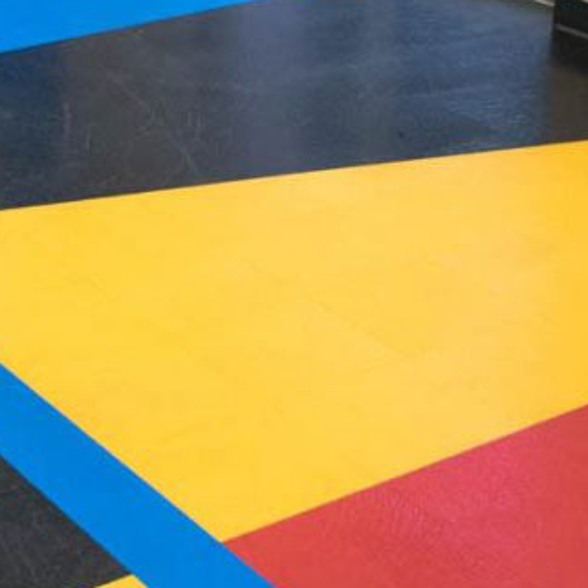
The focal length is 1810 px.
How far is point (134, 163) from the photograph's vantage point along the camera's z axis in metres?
4.95

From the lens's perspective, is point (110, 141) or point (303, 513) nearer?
point (303, 513)

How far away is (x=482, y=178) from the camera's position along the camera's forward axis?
484 centimetres

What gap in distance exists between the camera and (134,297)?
417 cm

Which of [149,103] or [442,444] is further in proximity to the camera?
[149,103]

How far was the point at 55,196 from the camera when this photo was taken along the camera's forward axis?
4730mm

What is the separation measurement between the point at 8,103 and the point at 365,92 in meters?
1.08

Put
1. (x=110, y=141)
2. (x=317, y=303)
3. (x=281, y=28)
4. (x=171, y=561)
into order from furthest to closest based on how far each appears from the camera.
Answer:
(x=281, y=28), (x=110, y=141), (x=317, y=303), (x=171, y=561)

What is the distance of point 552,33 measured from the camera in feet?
19.6

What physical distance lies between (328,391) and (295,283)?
524mm

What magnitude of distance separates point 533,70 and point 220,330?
2025mm

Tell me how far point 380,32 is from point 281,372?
94.7 inches

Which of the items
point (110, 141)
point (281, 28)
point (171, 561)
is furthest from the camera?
point (281, 28)

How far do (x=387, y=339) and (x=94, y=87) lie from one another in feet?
6.10

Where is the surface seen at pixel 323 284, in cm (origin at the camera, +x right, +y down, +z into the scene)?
(7, -2, 424)

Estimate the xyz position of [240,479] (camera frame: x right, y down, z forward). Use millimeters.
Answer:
(-101, 350, 3449)

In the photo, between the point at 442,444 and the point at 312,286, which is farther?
the point at 312,286

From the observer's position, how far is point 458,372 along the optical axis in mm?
3850

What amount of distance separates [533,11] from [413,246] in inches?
79.7

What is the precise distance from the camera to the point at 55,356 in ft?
12.8

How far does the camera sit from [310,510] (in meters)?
3.36

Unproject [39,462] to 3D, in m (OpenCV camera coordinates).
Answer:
(-0.49, 0.32, 3.49)

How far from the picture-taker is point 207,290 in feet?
13.8
